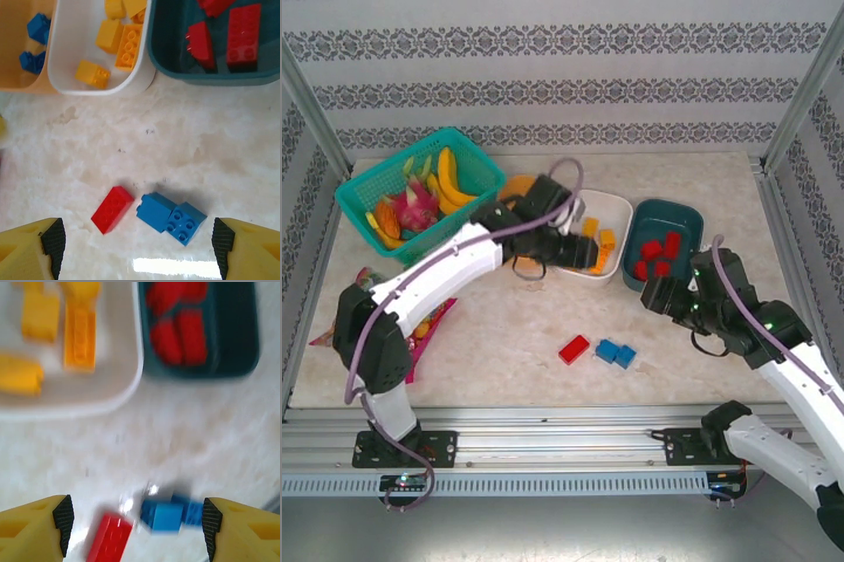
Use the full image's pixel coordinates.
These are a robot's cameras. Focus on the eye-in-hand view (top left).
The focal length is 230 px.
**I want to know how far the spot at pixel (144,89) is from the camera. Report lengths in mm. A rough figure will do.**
around 324mm

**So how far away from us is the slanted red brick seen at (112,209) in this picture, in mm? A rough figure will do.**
around 317mm

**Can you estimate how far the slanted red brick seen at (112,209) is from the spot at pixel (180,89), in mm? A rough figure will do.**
around 189mm

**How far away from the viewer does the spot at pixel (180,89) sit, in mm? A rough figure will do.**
around 309mm

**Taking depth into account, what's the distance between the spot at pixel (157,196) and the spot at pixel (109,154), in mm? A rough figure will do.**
around 105mm

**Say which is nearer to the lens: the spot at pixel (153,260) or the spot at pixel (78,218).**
the spot at pixel (153,260)

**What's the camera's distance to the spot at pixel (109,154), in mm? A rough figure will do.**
around 355mm

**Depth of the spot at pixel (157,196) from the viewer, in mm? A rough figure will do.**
around 293mm

